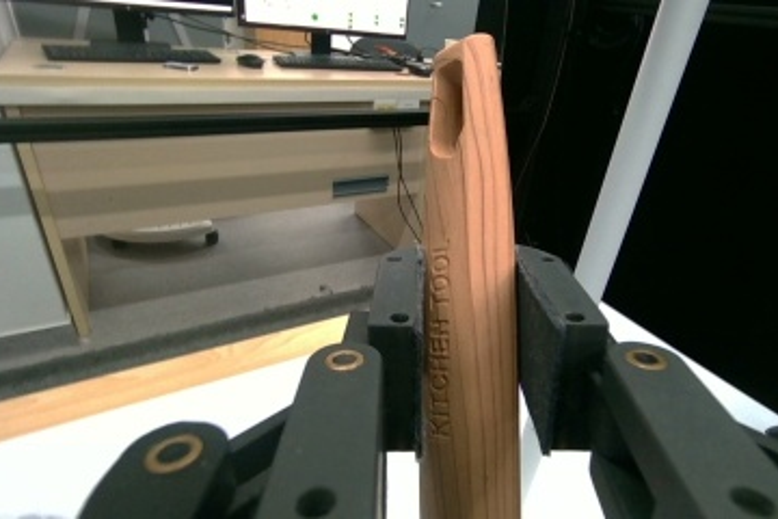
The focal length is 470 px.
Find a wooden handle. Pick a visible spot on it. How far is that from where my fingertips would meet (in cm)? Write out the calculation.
Where the fingertips would meet: at (457, 290), depth: about 11.4 cm
Wooden handle: at (470, 457), depth: about 9.0 cm
Forward = object depth - fingertip depth = 9.0 - 11.4 = -2.4 cm
Right of the fingertips: about 0.1 cm
Down from the fingertips: about 3.1 cm
Straight-line distance = sqrt(forward^2 + right^2 + down^2) = sqrt((-2.4)^2 + 0.1^2 + 3.1^2) = 3.9 cm
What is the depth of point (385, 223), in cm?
214.6
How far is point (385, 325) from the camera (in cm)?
7.6
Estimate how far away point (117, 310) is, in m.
1.555
